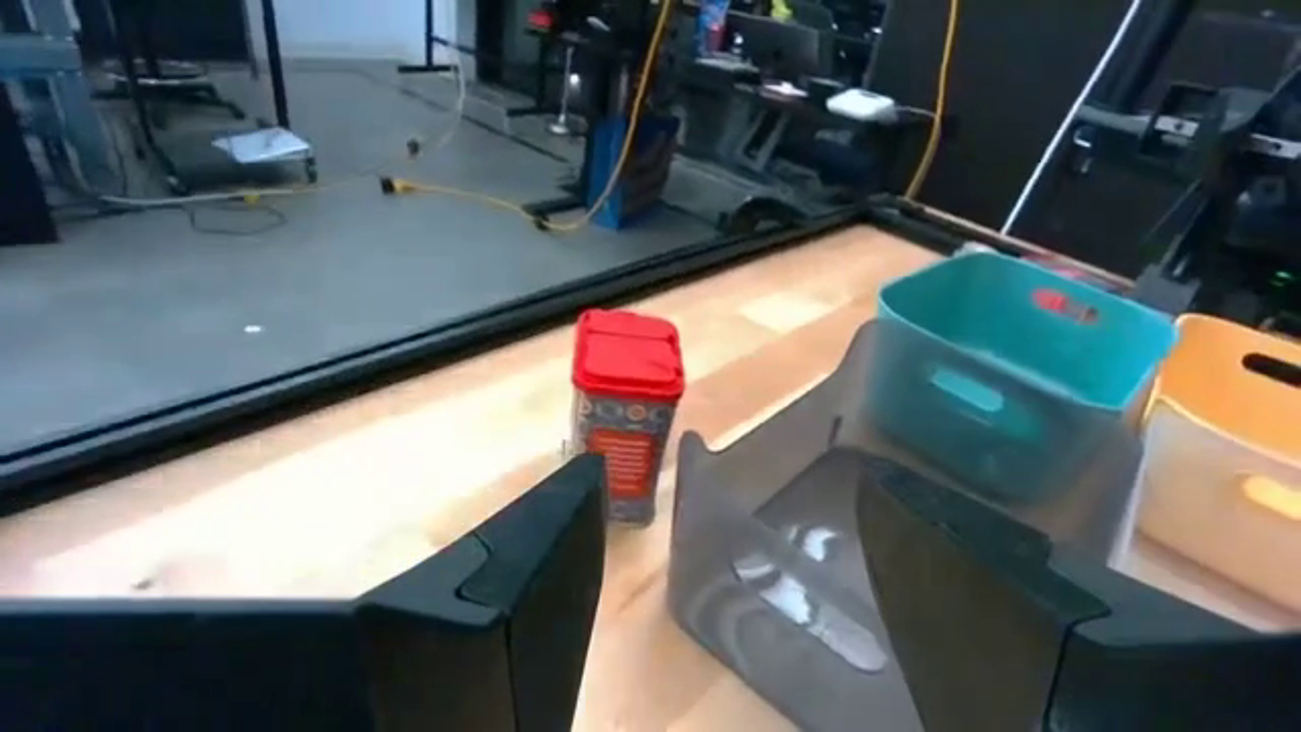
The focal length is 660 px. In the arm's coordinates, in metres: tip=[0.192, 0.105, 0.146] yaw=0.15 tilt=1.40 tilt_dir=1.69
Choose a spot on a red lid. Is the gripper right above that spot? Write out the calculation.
Red lid: at (625, 348)
Going straight down, the gripper lands: below the image
Error right in the image ≈ -0.013 m
Error up in the image ≈ 0.176 m
Image right, in the arm's axes = (cos(yaw), sin(yaw)) = (cos(0.15), sin(0.15)) = (0.989, 0.149)
Image up, in the arm's axes = (-sin(yaw), cos(yaw)) = (-0.149, 0.989)
Move = error right × image right + error up × image up = -0.013 × (0.989, 0.149) + 0.176 × (-0.149, 0.989) = (-0.039, 0.172) m
Target = tip + move = (0.192, 0.105) + (-0.039, 0.172) = (0.153, 0.277) m
Distance to move = √((-0.039)² + 0.172²) = 0.176 m
Lined up (within 0.02 m)? 0.176 ≥ 0.02, so no
